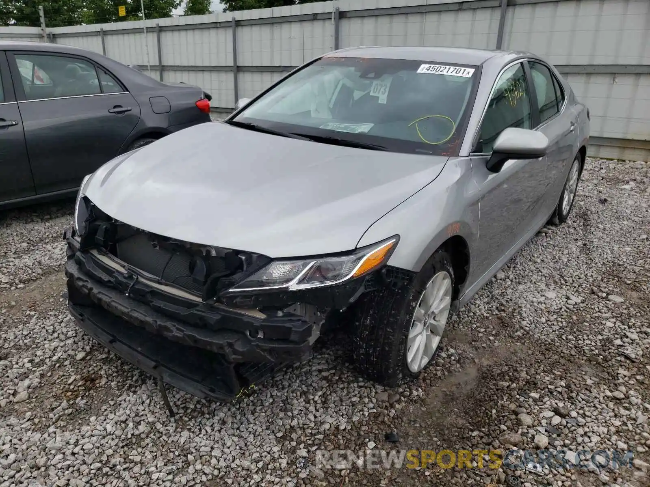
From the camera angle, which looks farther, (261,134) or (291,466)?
(261,134)

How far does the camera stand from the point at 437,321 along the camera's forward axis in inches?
106

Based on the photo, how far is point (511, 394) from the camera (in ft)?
8.57

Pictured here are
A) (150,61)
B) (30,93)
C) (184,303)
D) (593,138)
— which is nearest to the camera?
(184,303)

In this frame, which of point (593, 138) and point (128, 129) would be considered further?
point (593, 138)

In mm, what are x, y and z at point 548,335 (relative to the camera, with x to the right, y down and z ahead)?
(1410, 584, 3170)

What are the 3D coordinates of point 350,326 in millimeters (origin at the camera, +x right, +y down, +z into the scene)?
(121, 393, 2361)

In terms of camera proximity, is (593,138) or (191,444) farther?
(593,138)

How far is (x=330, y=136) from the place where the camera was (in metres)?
2.85

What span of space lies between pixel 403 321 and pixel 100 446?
144cm

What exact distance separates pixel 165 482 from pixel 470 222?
1.85 metres

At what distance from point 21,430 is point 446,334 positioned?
2.32 metres

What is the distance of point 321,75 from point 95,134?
238cm

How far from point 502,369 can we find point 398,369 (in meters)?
0.75

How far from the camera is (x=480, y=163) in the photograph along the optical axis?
2.72 metres

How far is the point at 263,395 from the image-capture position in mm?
2498

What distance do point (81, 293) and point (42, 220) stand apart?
276 centimetres

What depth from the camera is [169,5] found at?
121 feet

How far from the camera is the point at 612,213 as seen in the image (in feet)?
18.0

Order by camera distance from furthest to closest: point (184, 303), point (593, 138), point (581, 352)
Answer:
1. point (593, 138)
2. point (581, 352)
3. point (184, 303)

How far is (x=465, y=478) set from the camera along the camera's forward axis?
2.10 m

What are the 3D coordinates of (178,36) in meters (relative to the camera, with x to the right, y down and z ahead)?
(-3.70, -5.24, 12.71)

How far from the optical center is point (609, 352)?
9.89 feet
